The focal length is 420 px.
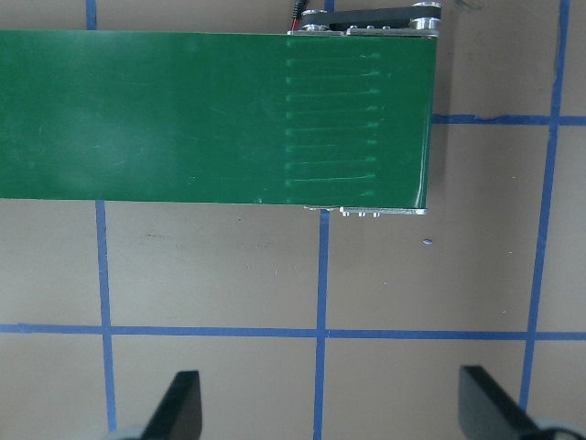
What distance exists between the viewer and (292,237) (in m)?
0.469

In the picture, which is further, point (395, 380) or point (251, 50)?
point (395, 380)

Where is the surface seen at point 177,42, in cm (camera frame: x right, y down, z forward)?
(-10.4, -15.4, 36.9)

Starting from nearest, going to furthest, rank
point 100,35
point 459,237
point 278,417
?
point 100,35, point 459,237, point 278,417

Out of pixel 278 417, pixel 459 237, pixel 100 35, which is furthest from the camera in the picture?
pixel 278 417

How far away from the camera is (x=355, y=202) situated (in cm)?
38.7

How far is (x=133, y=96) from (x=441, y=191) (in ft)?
1.061

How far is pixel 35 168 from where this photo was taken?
0.386m

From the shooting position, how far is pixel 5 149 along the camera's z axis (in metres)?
0.384

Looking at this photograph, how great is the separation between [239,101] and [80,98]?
0.143m

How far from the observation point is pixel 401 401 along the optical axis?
500 mm

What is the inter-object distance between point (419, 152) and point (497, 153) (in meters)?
0.125

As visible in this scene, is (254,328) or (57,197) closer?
(57,197)

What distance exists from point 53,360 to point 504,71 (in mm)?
598

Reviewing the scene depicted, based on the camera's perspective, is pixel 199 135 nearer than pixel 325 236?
Yes

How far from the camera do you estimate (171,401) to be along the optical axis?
0.123 m

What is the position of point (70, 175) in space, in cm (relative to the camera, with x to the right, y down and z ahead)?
(-20.7, -4.0, 38.7)

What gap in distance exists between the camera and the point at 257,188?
0.387m

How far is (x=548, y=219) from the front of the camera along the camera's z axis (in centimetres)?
46.3

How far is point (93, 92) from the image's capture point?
14.84 inches

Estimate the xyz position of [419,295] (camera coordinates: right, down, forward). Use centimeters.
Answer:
(13.9, 8.6, 47.8)

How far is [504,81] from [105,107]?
39.5 centimetres

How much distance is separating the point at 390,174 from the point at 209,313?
0.257 metres
